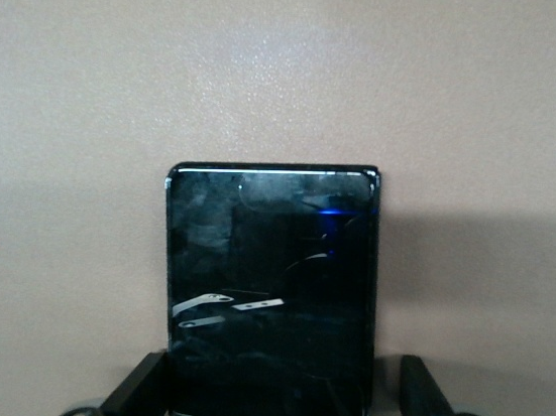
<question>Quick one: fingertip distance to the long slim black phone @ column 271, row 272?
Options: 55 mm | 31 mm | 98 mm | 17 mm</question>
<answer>55 mm</answer>
